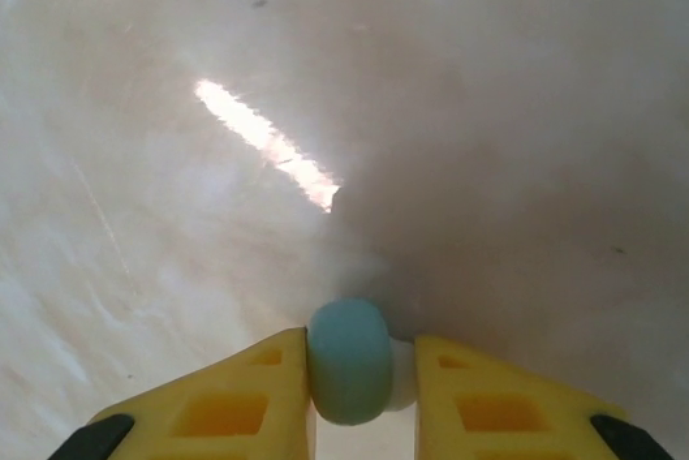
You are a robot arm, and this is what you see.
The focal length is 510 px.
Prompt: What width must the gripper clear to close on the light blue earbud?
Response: 14 mm

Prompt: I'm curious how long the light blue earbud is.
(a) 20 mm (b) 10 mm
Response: (a)

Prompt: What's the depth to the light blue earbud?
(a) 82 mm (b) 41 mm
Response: (a)

